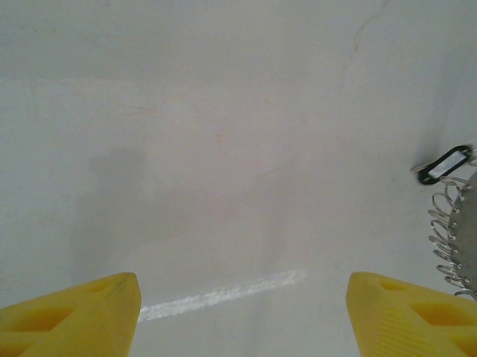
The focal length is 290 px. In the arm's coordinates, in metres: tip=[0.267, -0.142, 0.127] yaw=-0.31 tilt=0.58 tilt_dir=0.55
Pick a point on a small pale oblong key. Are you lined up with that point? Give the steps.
Small pale oblong key: pixel (446, 165)
Spot straight below the gripper: (178, 228)
Gap right in the picture ≈ 0.247 m
Gap up in the picture ≈ 0.040 m
Picture right, in the arm's axes = (cos(yaw), sin(yaw)) = (cos(-0.31), sin(-0.31)) = (0.952, -0.305)
Picture up, in the arm's axes = (-sin(yaw), cos(yaw)) = (0.305, 0.952)
Move = gap right · picture right + gap up · picture up = 0.247 · (0.952, -0.305) + 0.040 · (0.305, 0.952) = (0.247, -0.037) m
Goal = tip + move = (0.267, -0.142) + (0.247, -0.037) = (0.514, -0.179) m
Distance to move = √(0.247² + (-0.037)²) = 0.250 m
Lined up (within 0.02 m)? 0.250 ≥ 0.02, so no
